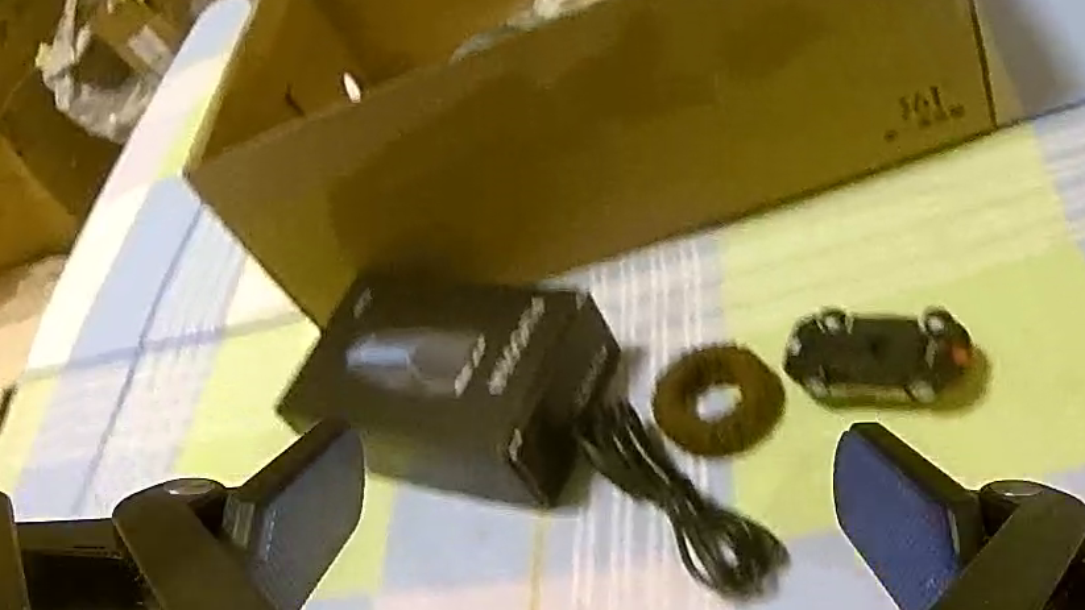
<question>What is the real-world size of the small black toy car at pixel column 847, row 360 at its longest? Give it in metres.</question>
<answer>0.067m.</answer>
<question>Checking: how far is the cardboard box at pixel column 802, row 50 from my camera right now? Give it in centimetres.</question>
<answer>37.7cm.</answer>
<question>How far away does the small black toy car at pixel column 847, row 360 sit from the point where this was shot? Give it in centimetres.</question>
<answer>33.8cm.</answer>
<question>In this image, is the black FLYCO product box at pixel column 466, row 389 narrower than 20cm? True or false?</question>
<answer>True.</answer>
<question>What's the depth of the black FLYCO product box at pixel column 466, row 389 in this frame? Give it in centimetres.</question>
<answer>36.8cm.</answer>
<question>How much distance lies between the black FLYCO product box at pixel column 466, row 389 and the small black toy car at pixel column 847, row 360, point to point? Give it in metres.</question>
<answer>0.142m.</answer>
